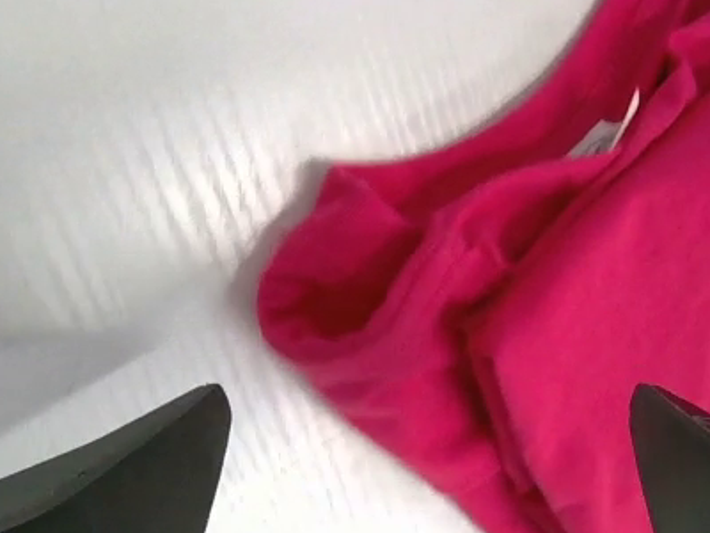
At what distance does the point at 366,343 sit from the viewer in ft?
0.552

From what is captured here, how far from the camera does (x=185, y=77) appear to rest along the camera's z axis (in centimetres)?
16.2

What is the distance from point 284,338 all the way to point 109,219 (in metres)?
0.047

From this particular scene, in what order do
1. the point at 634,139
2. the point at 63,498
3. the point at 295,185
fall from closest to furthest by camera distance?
the point at 63,498
the point at 295,185
the point at 634,139

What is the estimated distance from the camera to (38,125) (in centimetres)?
14.9

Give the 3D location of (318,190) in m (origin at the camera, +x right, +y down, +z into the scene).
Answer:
(-0.010, -0.018, 0.182)

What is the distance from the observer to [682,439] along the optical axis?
11.2cm

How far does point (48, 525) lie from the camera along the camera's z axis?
84mm

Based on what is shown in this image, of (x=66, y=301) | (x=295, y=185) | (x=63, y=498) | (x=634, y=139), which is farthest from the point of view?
(x=634, y=139)

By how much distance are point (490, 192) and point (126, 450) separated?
11.6 centimetres

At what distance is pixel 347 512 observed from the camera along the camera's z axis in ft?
0.657

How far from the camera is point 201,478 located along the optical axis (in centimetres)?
13.5

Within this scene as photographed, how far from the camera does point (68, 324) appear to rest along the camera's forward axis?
0.513 feet

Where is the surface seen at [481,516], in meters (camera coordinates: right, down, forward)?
(0.041, 0.084, 0.222)

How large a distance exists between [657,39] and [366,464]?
16.9 centimetres

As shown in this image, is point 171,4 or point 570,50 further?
point 570,50

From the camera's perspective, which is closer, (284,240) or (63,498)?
(63,498)

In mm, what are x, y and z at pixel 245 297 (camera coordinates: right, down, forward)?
(-28, 9, 176)

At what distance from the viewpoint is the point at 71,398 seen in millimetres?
158

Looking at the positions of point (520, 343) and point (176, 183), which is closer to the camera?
point (176, 183)

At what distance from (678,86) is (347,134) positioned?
0.113 meters

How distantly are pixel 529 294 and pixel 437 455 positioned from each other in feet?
0.181
